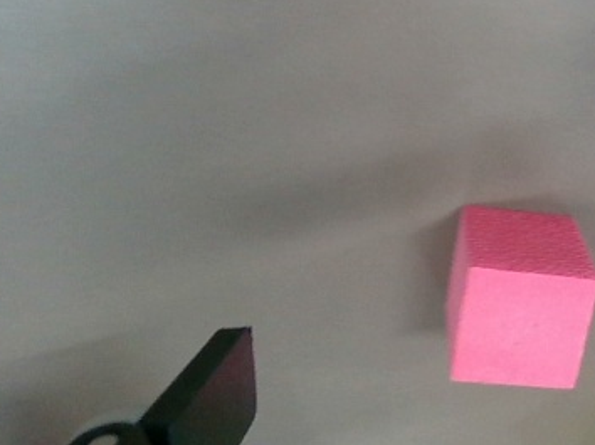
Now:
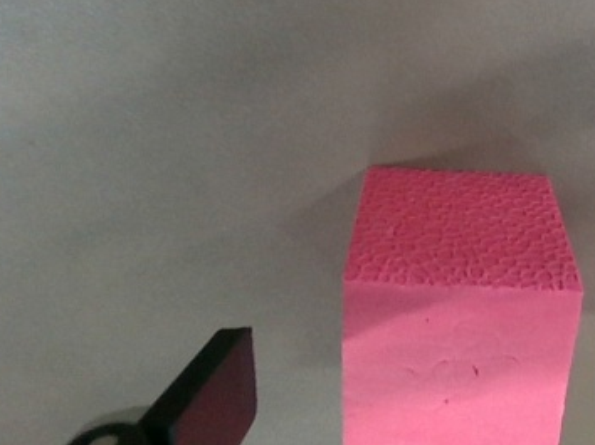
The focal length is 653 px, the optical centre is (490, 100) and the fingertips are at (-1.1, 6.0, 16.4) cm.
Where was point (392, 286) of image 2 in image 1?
[494, 271]
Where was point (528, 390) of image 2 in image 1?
[563, 340]
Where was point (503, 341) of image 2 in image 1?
[552, 308]
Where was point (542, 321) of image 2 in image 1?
[575, 298]
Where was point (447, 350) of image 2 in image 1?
[521, 312]
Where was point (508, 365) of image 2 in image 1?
[554, 323]
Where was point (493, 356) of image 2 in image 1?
[546, 317]
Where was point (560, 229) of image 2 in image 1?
[584, 247]
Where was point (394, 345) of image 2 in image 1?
[491, 306]
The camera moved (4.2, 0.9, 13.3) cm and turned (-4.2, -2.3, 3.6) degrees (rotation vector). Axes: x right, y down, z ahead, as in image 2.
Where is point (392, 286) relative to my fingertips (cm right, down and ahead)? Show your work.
Same point in image 1: (494, 271)
Lens distortion: small
Without the rotation = (494, 271) rotated by (4.2, 2.3, -3.6) degrees = (529, 220)
Shift in x = 529 - 392 = 137 px
Pixels from centre = 529 - 490 = 39 px
Depth = (focal length * move right - pixels from centre * move ahead) / shift = (653 * 4.2 - 39 * 13.3) / 137 = (2742.6 - 518.7) / 137 = 2223.9 / 137 = 16.2 cm
Right of the camera = (x - centre x) * depth / focal length = (392 - 490) * 16.2 / 653 = -2.4 cm
Down from the camera = (y - centre y) * depth / focal length = (286 - 100) * 16.2 / 653 = 4.6 cm
From the fingertips = (right, down, depth) - fingertips = (-2.4, 4.6, 16.2) - (-1.1, 6.0, 16.4) = (-1.3, -1.4, -0.2) cm
Between the fingers? maybe
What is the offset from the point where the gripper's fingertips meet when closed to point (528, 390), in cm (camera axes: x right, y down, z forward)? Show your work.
Same point in image 1: (563, 340)
Lens distortion: small
Without the rotation = (563, 340) rotated by (4.2, 2.3, -3.6) degrees = (601, 282)
Shift in y = 282 - 390 = -108 px
Pixels from centre = 282 - 100 = 182 px
Depth = (focal length * move down - pixels from centre * move ahead) / shift = (653 * 0.9 - 182 * 13.3) / (-108) = (587.7 - 2420.6) / (-108) = -1832.9 / (-108) = 17.0 cm
Right of the camera = (x - centre x) * depth / focal length = (528 - 490) * 17.0 / 653 = 1.0 cm
Down from the camera = (y - centre y) * depth / focal length = (390 - 100) * 17.0 / 653 = 7.5 cm
From the fingertips = (right, down, depth) - fingertips = (1.0, 7.5, 17.0) - (-1.1, 6.0, 16.4) = (2.1, 1.5, 0.6) cm
Between the fingers? maybe
